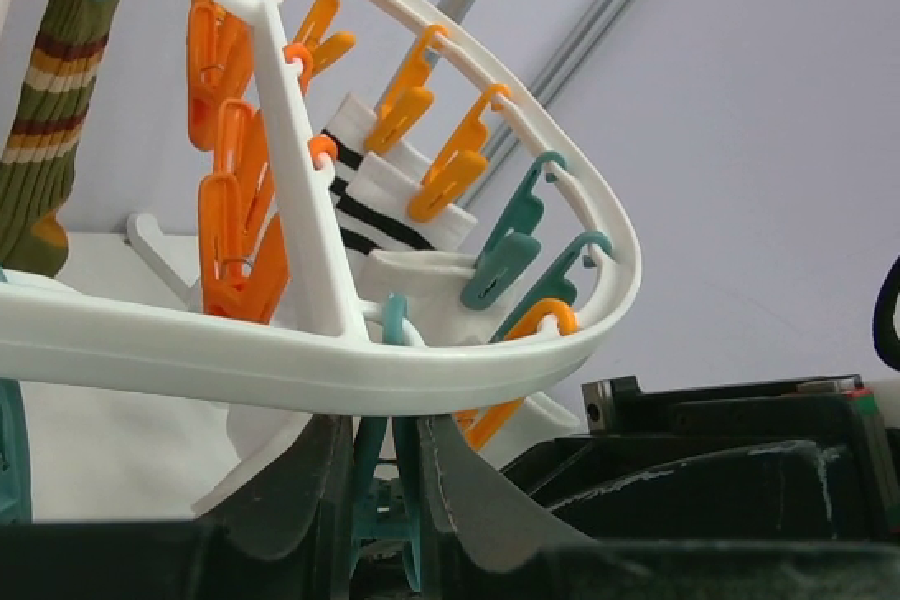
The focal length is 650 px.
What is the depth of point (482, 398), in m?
0.13
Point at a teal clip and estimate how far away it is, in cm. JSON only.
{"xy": [510, 253], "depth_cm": 22.0}
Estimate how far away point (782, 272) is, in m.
0.73
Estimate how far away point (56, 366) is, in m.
0.09
